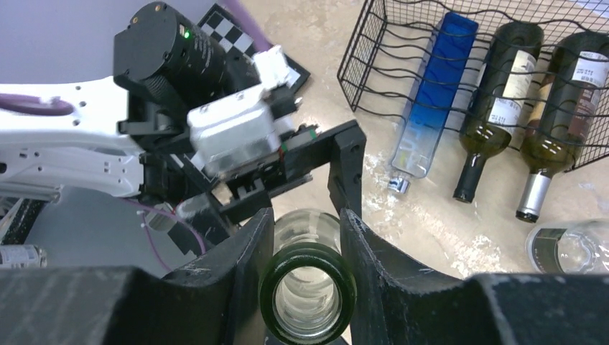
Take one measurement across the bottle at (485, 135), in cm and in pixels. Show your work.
Physical size ≈ 29.4 cm
Opposite edges: (463, 201), (524, 23)
Apparent size = √((524 - 463)² + (201 - 23)²) = 188 px
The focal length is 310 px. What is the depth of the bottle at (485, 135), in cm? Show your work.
Distance from the camera = focal length · physical size / apparent size = 310 · 29.4 / 188 = 48.5 cm
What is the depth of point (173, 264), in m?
0.649
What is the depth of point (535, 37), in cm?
47.1
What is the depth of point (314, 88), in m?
0.640
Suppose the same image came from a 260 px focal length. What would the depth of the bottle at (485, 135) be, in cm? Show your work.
Distance from the camera = focal length · physical size / apparent size = 260 · 29.4 / 188 = 40.7 cm
